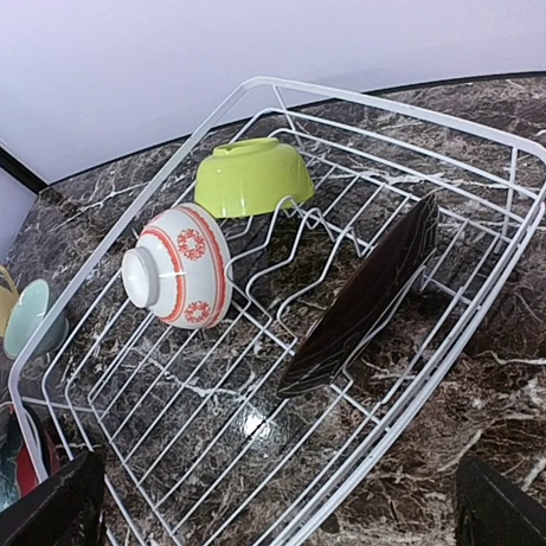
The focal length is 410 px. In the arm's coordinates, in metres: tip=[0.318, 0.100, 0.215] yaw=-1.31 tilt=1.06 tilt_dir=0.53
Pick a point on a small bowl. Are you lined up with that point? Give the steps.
Small bowl: pixel (248, 175)
Going straight down, the gripper lands at: (407, 488)
Offset right in the image ~ -0.076 m
Offset up in the image ~ 0.234 m
Image right, in the arm's axes = (cos(yaw), sin(yaw)) = (cos(-1.31), sin(-1.31)) = (0.258, -0.966)
Image up, in the arm's axes = (-sin(yaw), cos(yaw)) = (0.966, 0.258)
Move = offset right * image right + offset up * image up = -0.076 * (0.258, -0.966) + 0.234 * (0.966, 0.258) = (0.206, 0.134) m
Goal = tip + move = (0.318, 0.100) + (0.206, 0.134) = (0.524, 0.234) m
Distance to move = sqrt(0.206**2 + 0.134**2) = 0.246 m
Lined up (within 0.02 m)? 0.246 >= 0.02, so no
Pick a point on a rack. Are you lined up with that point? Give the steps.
Rack: pixel (226, 471)
Going straight down, the gripper lands at: (407, 488)
Offset right in the image ~ -0.152 m
Offset up in the image ~ 0.021 m
Image right, in the arm's axes = (cos(yaw), sin(yaw)) = (cos(-1.31), sin(-1.31)) = (0.258, -0.966)
Image up, in the arm's axes = (-sin(yaw), cos(yaw)) = (0.966, 0.258)
Move = offset right * image right + offset up * image up = -0.152 * (0.258, -0.966) + 0.021 * (0.966, 0.258) = (-0.019, 0.152) m
Goal = tip + move = (0.318, 0.100) + (-0.019, 0.152) = (0.299, 0.252) m
Distance to move = sqrt((-0.019)**2 + 0.152**2) = 0.153 m
Lined up (within 0.02 m)? 0.153 >= 0.02, so no
